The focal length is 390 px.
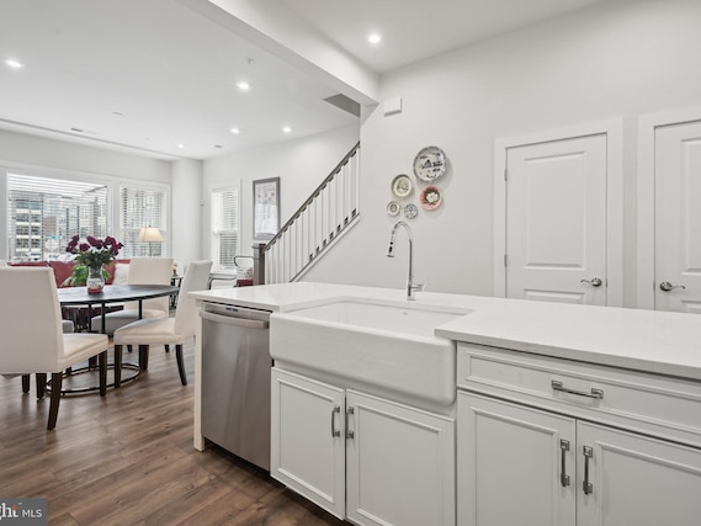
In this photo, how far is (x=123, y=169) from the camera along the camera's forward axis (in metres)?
7.41

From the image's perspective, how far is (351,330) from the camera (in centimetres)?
151

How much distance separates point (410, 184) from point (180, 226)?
5960 mm

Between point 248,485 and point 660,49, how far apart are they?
367 centimetres

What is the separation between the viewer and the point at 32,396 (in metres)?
3.16

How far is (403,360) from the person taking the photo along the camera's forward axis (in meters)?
1.36

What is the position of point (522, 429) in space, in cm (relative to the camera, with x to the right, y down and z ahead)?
(53, 51, 118)

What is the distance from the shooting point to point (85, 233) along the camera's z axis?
6975 millimetres

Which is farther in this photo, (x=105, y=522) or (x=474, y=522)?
(x=105, y=522)

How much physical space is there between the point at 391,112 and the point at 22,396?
401cm

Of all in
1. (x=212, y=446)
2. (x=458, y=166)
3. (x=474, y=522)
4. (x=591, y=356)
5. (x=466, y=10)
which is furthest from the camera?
(x=458, y=166)

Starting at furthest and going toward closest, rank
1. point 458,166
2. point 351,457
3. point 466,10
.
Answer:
1. point 458,166
2. point 466,10
3. point 351,457

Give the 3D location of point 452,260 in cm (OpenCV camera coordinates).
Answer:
(92, -2, 346)

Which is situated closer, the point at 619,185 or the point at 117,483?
the point at 117,483

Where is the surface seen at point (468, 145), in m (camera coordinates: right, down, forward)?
(1.03, -1.02, 3.36)

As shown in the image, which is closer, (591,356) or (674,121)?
(591,356)

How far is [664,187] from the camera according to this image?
8.41ft

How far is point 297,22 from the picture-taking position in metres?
2.99

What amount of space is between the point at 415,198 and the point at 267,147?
4237mm

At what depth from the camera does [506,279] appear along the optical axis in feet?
10.5

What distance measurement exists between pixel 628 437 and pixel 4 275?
3.20 metres

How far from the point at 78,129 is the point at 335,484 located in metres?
6.73

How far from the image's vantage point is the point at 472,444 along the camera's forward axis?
127 cm
